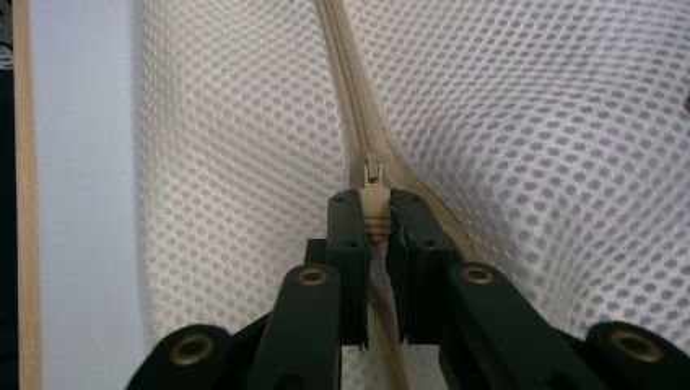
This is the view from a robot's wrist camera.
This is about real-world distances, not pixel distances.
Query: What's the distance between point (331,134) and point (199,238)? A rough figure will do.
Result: ~5cm
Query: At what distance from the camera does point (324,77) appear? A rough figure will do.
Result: ~12cm
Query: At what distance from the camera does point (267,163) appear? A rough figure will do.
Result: ~11cm
